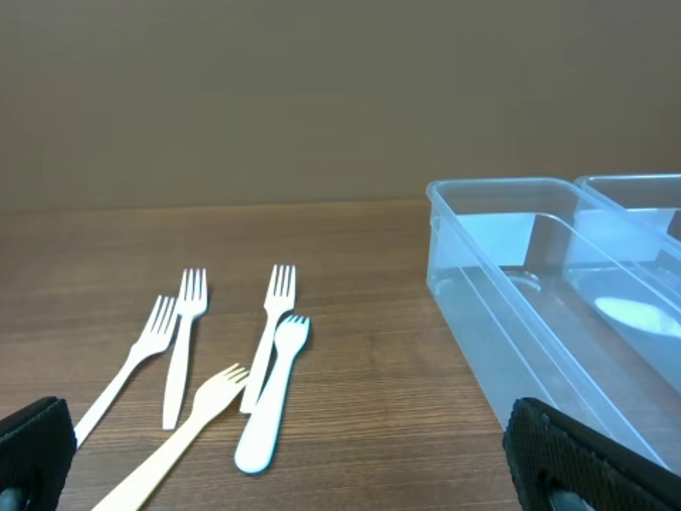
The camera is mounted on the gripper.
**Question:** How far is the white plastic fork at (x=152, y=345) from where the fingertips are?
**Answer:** Approximately 30.6 centimetres

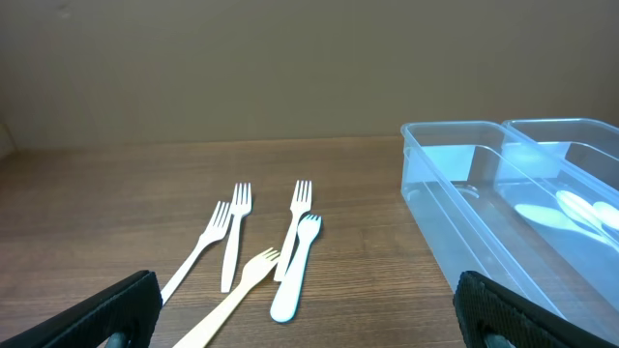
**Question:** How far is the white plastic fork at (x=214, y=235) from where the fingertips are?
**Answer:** Approximately 30.6 centimetres

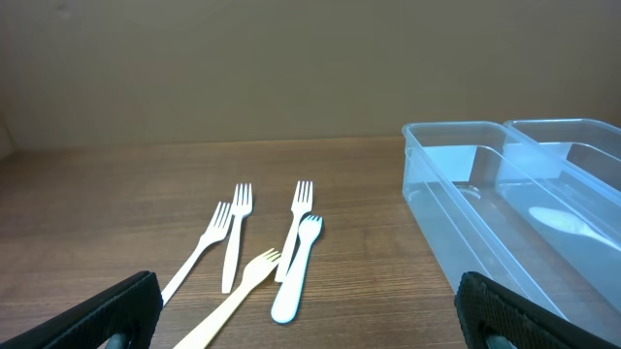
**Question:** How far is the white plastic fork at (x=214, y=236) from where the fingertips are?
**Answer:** Approximately 30.6 centimetres

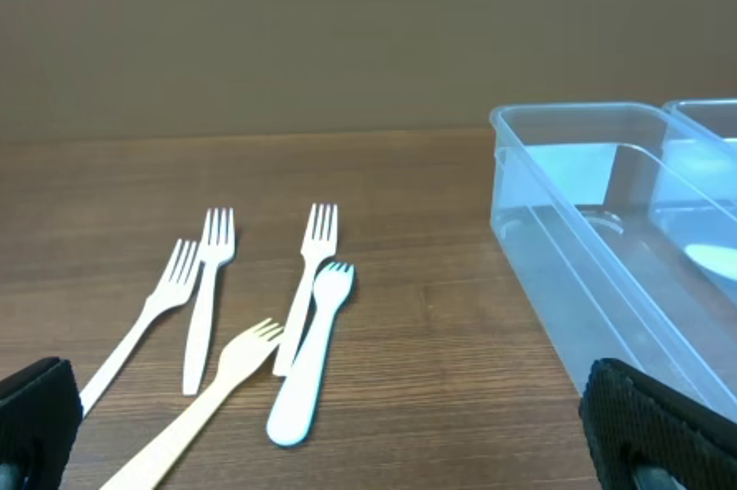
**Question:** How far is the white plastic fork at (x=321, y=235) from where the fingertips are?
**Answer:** Approximately 34.5 centimetres

